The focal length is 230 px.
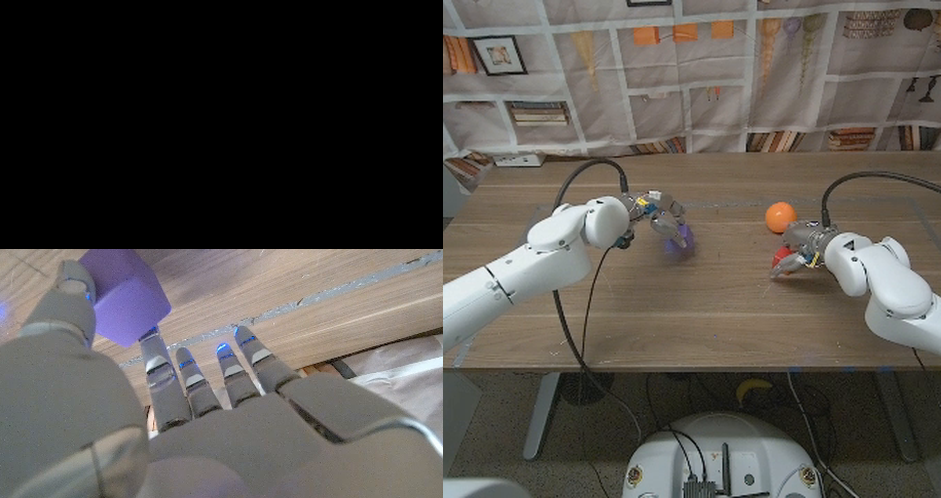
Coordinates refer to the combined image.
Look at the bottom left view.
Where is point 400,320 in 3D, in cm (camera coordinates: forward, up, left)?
(36.4, 7.5, -26.8)

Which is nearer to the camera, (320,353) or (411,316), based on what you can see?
(411,316)

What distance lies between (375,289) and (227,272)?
185mm

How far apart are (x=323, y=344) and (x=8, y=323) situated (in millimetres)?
441

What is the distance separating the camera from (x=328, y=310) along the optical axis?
302 mm

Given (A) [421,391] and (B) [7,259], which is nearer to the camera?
(B) [7,259]

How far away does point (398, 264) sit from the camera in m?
0.24

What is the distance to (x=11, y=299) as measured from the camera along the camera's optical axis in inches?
7.70

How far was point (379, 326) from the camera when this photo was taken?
37.4 centimetres

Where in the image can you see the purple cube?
(127, 290)

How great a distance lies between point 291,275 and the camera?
0.23 metres

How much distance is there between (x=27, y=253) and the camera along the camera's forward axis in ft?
0.52

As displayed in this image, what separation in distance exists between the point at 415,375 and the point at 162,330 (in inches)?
16.86

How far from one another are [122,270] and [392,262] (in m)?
0.26

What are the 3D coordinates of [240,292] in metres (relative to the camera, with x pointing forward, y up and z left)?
(0.241, 0.080, -0.019)

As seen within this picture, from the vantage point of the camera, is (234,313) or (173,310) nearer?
(173,310)

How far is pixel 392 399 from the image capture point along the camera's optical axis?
1.401 feet

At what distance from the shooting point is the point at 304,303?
28.2 centimetres
